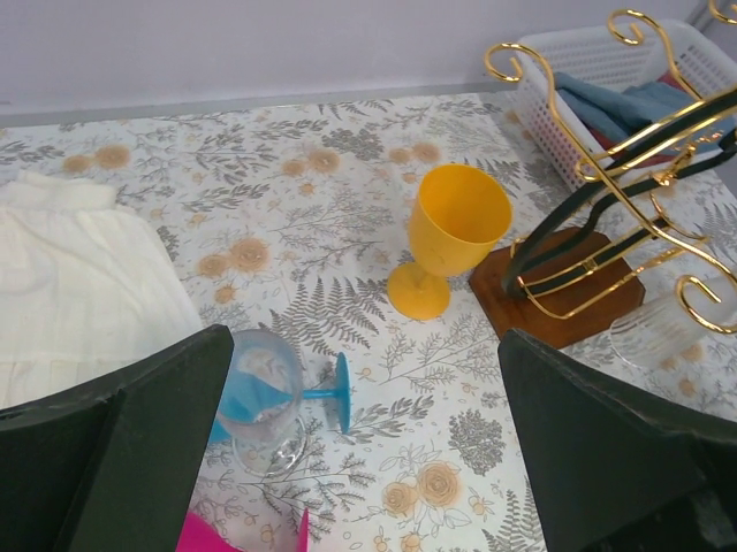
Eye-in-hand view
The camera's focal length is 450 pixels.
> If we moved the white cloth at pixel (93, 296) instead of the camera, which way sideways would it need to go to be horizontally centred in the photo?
right
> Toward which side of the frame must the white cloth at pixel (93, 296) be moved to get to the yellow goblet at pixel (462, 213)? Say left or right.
right
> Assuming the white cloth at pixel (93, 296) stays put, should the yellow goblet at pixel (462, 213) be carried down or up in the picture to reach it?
down
